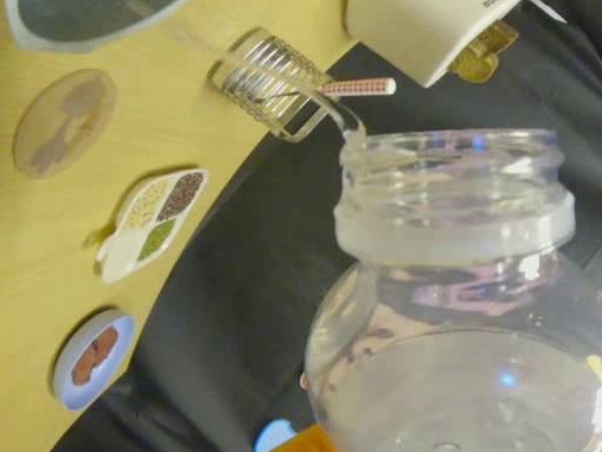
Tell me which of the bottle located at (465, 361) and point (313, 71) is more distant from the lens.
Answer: point (313, 71)
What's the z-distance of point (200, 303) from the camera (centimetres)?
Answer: about 76.9 cm
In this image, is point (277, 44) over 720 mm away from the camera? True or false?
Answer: false
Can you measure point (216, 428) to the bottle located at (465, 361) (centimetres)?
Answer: about 92.6 cm
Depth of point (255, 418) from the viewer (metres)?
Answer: about 0.793 m
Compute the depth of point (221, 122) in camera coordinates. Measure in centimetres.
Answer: about 43.4 cm
